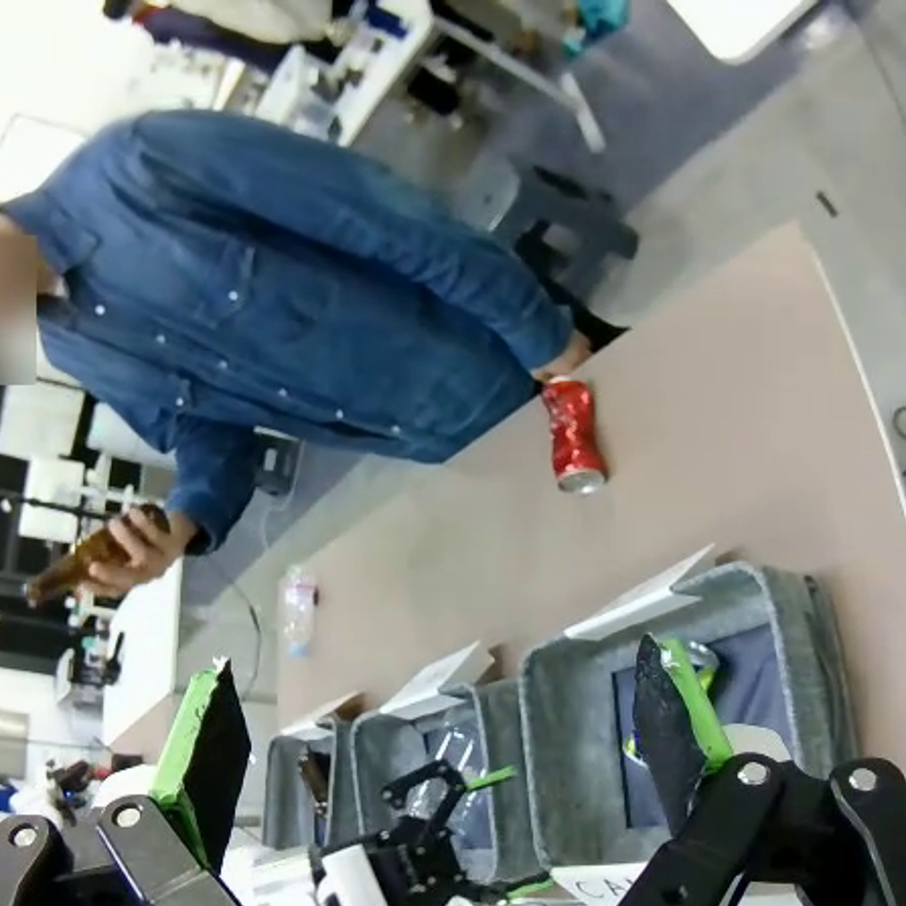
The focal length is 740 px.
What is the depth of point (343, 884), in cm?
44.0
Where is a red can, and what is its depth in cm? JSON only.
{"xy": [576, 457], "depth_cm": 77.3}
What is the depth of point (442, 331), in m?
0.933
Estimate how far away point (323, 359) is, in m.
0.896
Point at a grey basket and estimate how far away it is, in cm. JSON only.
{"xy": [566, 677], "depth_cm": 71.3}
